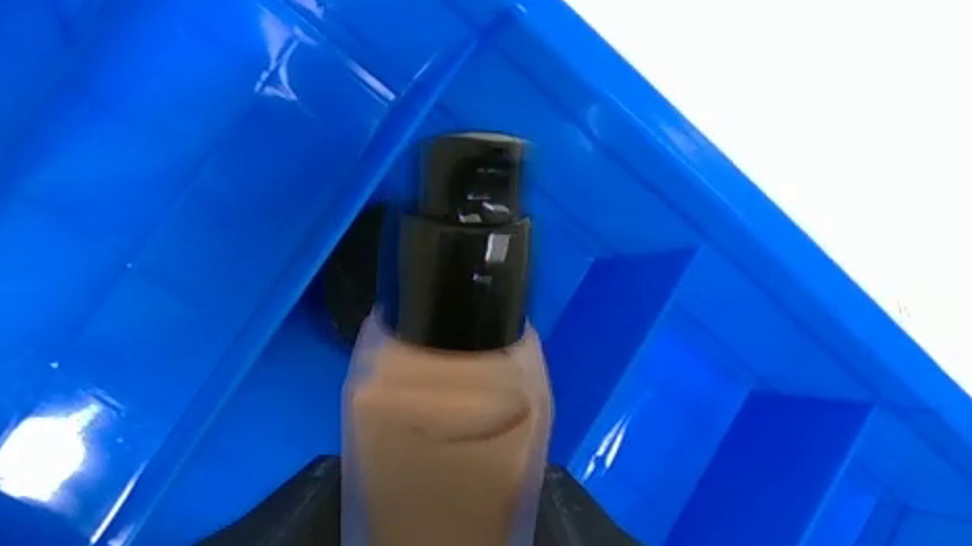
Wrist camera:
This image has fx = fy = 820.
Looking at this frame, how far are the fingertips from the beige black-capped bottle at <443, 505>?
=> about 17 mm
